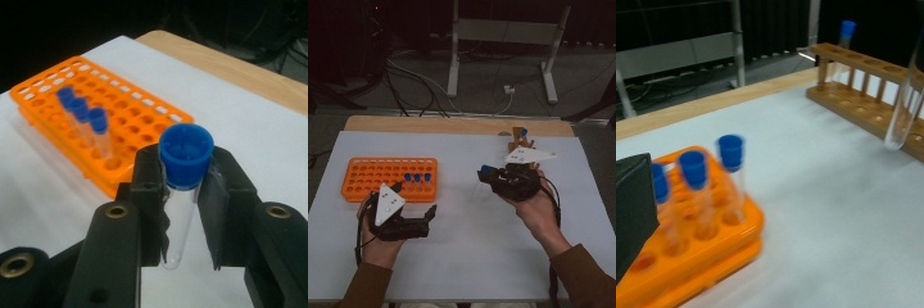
1. What's the camera's distance to the surface at (x=872, y=130)? (in inches) Format: JSON
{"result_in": 15.1}
2. Looking at this photo, what's the depth of the wooden rack at (x=864, y=104)? (in inches) Format: JSON
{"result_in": 16.6}
3. Which is the closer of the two, the surface at (x=891, y=107) or the surface at (x=648, y=277)? Format: JSON
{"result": "surface at (x=648, y=277)"}
4. How far from the camera would you say the surface at (x=681, y=57) is? (in inches) Format: JSON
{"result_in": 64.5}
5. How far is the surface at (x=648, y=277) to the wooden rack at (x=864, y=104)? (in inches) Format: JSON
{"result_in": 14.4}
6. The surface at (x=715, y=186) is how far from the camera? (in inches) Format: JSON
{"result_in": 9.3}
7. Depth reading at the surface at (x=846, y=26)? (in inches) Format: JSON
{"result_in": 14.7}
8. How far away from the viewer does the surface at (x=847, y=14) sit? (in inches) Format: JSON
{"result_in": 51.5}
